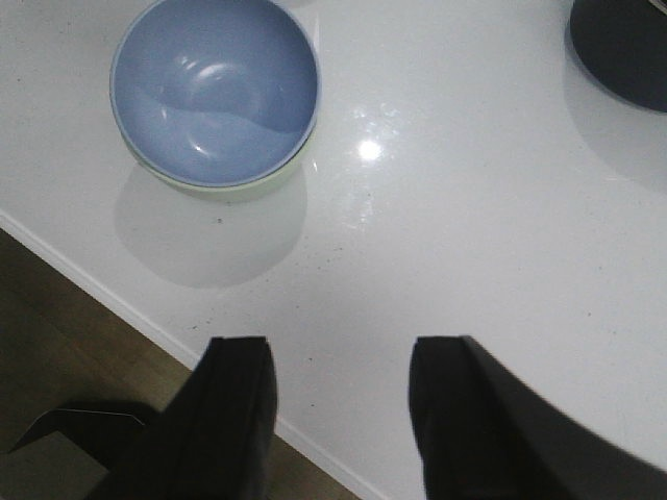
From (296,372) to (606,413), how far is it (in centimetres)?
20.4

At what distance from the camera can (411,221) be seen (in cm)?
38.5

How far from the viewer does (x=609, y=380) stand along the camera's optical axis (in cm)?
34.7

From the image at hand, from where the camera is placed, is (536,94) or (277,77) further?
(536,94)

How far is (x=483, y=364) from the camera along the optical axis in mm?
97

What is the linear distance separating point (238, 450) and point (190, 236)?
304 millimetres

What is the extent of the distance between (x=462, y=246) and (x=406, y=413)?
0.414 feet

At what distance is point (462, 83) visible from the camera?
0.44 metres

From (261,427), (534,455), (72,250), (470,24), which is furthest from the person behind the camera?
(470,24)

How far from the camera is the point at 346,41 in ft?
1.48

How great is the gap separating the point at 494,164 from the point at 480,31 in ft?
0.45

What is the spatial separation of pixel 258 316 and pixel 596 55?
0.35 metres

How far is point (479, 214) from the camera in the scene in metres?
0.39

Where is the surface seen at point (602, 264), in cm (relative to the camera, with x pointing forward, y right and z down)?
(38.0, 20.0, 1.9)

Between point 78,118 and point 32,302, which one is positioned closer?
point 78,118

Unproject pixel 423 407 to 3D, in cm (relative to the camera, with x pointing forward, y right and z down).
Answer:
(10.0, 1.8, 3.3)

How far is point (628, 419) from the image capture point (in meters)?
0.34

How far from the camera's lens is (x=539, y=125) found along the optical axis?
42.6 centimetres

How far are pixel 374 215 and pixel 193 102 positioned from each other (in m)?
0.16

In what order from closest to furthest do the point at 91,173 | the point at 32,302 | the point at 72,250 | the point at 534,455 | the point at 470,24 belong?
1. the point at 534,455
2. the point at 72,250
3. the point at 91,173
4. the point at 470,24
5. the point at 32,302

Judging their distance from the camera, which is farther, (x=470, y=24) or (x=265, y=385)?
(x=470, y=24)

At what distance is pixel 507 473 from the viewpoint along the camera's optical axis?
0.08 metres

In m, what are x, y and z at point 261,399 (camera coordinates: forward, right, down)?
(0.099, -0.013, 0.031)
